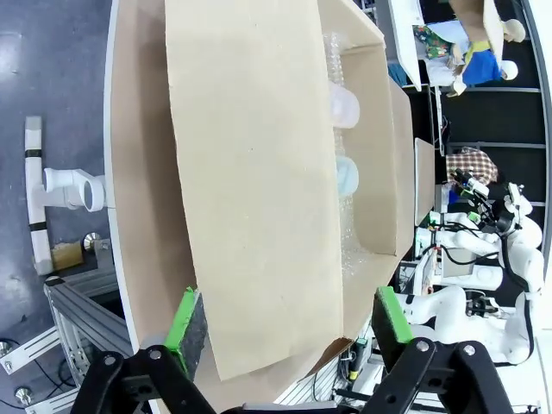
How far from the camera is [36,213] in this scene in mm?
888

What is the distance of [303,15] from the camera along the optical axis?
0.23 metres

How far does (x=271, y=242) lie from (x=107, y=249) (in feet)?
3.75

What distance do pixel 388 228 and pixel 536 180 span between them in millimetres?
4575

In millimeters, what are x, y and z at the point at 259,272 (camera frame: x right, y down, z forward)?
(-12, 45, 229)

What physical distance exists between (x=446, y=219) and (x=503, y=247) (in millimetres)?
2164

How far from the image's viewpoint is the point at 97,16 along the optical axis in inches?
39.37

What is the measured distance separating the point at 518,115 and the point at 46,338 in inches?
210.94

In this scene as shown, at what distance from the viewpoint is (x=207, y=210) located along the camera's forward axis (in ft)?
0.64

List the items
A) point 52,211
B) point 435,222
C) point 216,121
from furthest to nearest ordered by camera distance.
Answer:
point 435,222 → point 52,211 → point 216,121

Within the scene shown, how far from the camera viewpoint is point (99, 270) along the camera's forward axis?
96.2cm

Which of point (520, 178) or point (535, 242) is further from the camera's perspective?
point (520, 178)

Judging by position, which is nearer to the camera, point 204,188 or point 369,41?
point 204,188

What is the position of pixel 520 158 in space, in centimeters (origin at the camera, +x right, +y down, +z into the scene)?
(352.7, -77.0, 347.8)

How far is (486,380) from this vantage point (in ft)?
0.23

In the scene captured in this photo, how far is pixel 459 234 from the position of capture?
1.93m

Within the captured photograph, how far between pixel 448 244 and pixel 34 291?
2448 mm

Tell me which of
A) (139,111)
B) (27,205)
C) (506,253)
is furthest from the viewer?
(27,205)

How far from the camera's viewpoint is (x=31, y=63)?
2.660 ft

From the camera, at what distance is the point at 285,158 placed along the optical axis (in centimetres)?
23.3

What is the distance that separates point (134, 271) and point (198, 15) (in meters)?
0.19

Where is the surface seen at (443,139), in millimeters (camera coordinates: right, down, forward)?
(2537, -1093, 4172)
